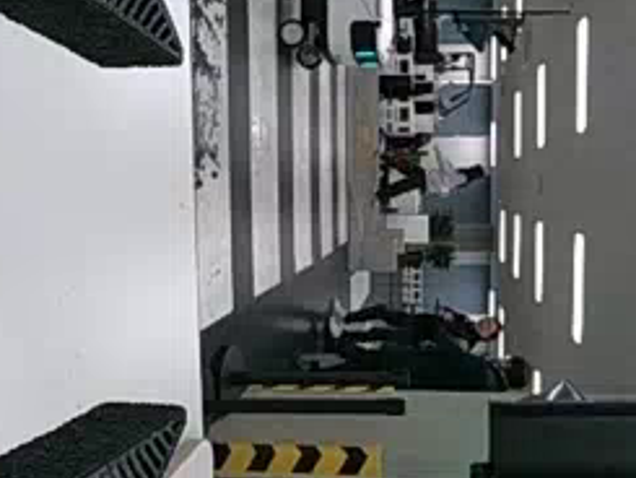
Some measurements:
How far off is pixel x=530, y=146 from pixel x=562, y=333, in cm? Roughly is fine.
Approximately 298 centimeters
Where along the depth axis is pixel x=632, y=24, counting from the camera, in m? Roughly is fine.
Approximately 4.48 meters
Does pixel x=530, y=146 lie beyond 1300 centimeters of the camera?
No
